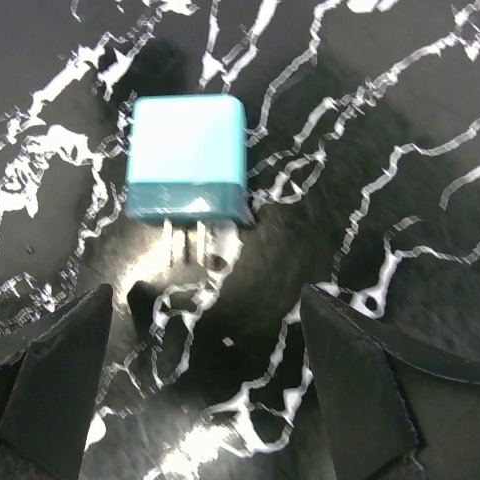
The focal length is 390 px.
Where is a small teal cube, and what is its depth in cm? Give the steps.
Pixel: (188, 164)
Opposite edges: (128, 160), (245, 158)
Size in pixels = √((245 - 128)² + (160 - 158)²) = 117 px
True size ≈ 4.2 cm
Distance from the camera = focal length · true size / size in pixels = 390 · 4.2 / 117 = 14.0 cm
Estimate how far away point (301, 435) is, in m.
0.15
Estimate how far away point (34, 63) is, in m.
0.18
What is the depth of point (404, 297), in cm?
14.7
